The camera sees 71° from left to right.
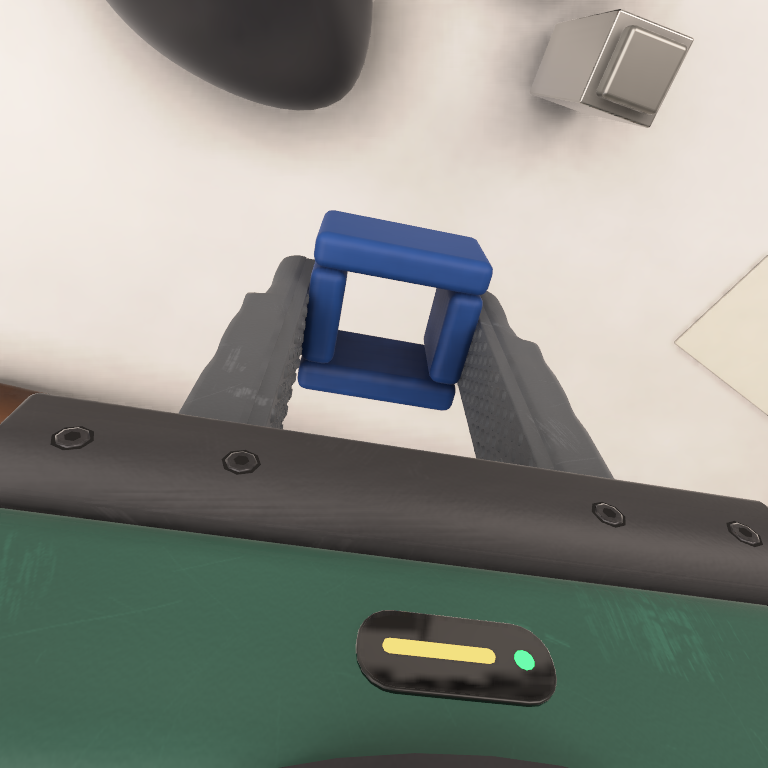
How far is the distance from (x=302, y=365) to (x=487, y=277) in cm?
6.0

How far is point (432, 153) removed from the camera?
0.914 ft

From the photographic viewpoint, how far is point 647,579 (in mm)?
65

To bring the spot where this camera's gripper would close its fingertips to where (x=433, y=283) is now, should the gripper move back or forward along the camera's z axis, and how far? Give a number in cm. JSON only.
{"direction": "back", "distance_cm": 3.5}

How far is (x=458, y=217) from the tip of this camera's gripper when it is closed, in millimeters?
136

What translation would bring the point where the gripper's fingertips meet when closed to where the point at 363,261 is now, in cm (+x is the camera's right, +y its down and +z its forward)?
(-0.6, -0.6, -3.9)

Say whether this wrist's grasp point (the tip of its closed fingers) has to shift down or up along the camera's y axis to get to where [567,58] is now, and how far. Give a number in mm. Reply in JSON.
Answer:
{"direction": "up", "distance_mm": 107}

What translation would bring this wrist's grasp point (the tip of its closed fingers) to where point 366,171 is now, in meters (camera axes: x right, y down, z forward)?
(-0.010, -0.086, 0.099)

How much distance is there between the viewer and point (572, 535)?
0.227ft

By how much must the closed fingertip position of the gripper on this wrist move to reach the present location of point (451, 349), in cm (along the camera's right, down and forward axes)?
(1.9, 1.7, -2.5)

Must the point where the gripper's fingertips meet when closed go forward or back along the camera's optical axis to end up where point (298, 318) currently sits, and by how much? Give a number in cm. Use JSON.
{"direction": "back", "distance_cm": 4.9}

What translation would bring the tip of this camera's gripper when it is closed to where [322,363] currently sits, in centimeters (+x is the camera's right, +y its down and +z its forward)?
(-1.9, 2.1, -2.0)

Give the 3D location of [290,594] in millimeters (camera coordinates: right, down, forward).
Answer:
(-9, 21, 53)

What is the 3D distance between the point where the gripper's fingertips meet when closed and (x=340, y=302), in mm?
34

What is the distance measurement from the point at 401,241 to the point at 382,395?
47mm

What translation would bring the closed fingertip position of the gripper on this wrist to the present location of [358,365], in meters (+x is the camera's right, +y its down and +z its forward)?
(-0.009, 0.021, -0.017)

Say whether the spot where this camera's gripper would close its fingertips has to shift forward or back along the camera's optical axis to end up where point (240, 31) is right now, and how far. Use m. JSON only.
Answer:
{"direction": "forward", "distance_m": 0.023}

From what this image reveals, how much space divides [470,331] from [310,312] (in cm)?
4.7

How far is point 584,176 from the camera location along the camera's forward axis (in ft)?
0.94

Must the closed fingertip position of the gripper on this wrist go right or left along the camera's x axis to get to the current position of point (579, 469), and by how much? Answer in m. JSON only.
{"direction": "right", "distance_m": 0.036}
